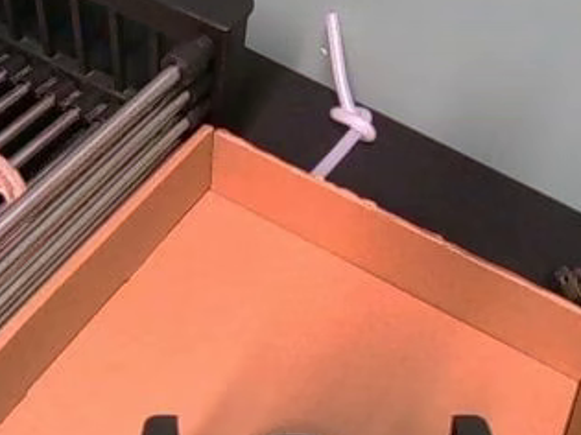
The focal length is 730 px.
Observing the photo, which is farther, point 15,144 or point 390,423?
point 15,144

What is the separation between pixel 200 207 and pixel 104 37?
98 mm

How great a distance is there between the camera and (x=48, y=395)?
0.899 feet

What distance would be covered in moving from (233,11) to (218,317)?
127 millimetres

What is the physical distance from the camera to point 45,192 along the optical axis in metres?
0.239

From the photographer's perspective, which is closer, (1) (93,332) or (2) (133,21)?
(1) (93,332)

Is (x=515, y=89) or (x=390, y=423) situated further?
(x=515, y=89)

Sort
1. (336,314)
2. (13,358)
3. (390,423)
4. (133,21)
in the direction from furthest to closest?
(133,21) > (336,314) > (390,423) > (13,358)

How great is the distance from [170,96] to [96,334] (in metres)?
0.101

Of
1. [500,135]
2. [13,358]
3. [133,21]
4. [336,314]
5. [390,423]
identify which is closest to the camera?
[13,358]

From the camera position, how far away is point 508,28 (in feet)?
1.102

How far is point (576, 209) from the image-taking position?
0.379 metres

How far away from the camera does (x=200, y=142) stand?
31.5 centimetres

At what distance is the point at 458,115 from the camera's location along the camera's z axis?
38.1 centimetres

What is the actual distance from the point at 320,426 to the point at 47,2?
0.770 feet

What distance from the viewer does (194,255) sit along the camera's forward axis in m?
0.324

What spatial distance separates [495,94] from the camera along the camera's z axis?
1.187ft

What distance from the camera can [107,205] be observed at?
28.4cm

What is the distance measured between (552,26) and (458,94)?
0.062 meters

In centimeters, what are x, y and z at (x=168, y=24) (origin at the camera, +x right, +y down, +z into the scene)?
(-5.1, -8.1, 30.4)

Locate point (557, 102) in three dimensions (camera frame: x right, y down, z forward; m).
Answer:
(0.127, -0.055, 0.346)

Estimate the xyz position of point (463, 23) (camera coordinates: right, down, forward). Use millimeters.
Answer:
(82, -93, 346)

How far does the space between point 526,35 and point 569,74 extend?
0.027 m
